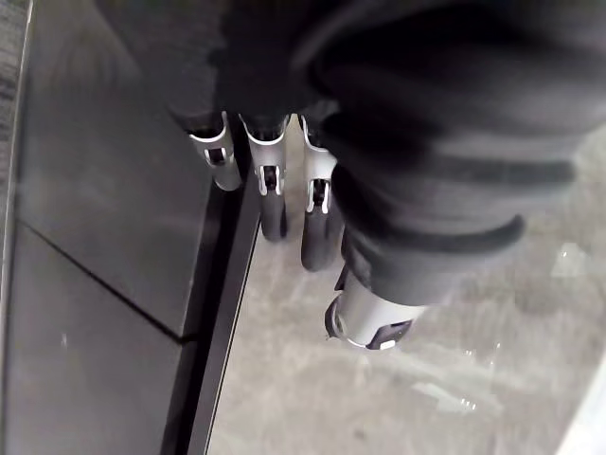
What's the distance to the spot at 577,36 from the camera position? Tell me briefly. About 3.8 cm from the camera.
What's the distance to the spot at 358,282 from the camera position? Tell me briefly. About 8.9 cm from the camera.
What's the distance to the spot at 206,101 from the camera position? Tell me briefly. About 8.5 cm from the camera.
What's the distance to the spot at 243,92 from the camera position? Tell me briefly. About 7.7 cm from the camera.
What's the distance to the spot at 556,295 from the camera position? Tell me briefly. About 11.4 cm from the camera.
